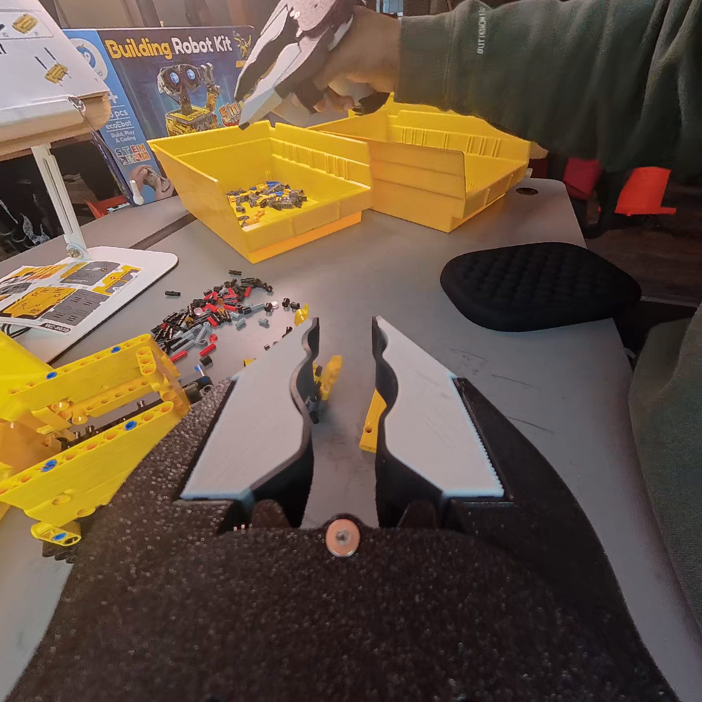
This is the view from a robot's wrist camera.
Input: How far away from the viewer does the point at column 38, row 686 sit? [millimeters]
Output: 40 mm
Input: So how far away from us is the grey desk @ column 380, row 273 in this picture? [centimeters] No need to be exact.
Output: 36 cm
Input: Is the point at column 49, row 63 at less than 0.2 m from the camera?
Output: No
